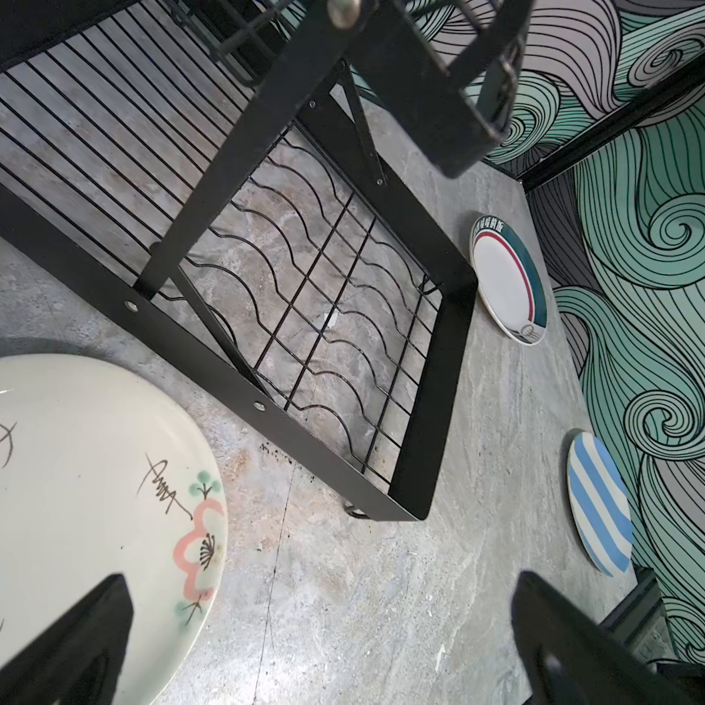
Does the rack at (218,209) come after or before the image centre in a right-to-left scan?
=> After
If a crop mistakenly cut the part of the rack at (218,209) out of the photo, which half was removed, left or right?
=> Left
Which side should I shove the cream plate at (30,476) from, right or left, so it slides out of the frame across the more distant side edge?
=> Left
